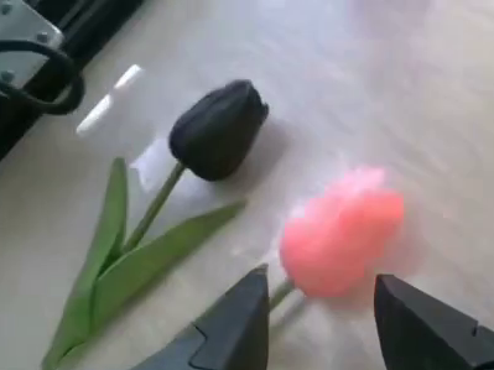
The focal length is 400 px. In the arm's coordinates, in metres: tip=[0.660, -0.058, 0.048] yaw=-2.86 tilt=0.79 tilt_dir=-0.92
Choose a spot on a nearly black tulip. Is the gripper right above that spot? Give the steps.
Nearly black tulip: at (218, 130)
Going straight down, the gripper lands at: (361, 312)
Offset right in the image: about -0.047 m
Offset up in the image: about 0.070 m
Image right, in the arm's axes = (cos(yaw), sin(yaw)) = (cos(-2.86), sin(-2.86)) = (-0.961, -0.278)
Image up, in the arm's axes = (-sin(yaw), cos(yaw)) = (0.278, -0.961)
Move = offset right * image right + offset up * image up = -0.047 * (-0.961, -0.278) + 0.070 * (0.278, -0.961) = (0.065, -0.054) m
Target = tip + move = (0.660, -0.058) + (0.065, -0.054) = (0.725, -0.112) m
Distance to move = sqrt(0.065^2 + (-0.054)^2) = 0.085 m
Lined up (within 0.02 m)? 0.085 >= 0.02, so no
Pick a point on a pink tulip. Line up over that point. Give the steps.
Pink tulip: at (341, 232)
Going straight down, the gripper lands at: (361, 312)
Offset right in the image: about -0.001 m
Offset up in the image: about 0.023 m
Image right, in the arm's axes = (cos(yaw), sin(yaw)) = (cos(-2.86), sin(-2.86)) = (-0.961, -0.278)
Image up, in the arm's axes = (-sin(yaw), cos(yaw)) = (0.278, -0.961)
Move = offset right * image right + offset up * image up = -0.001 * (-0.961, -0.278) + 0.023 * (0.278, -0.961) = (0.007, -0.022) m
Target = tip + move = (0.660, -0.058) + (0.007, -0.022) = (0.667, -0.080) m
Distance to move = sqrt(0.007^2 + (-0.022)^2) = 0.023 m
Lined up already (within 0.02 m)? 0.023 >= 0.02, so no
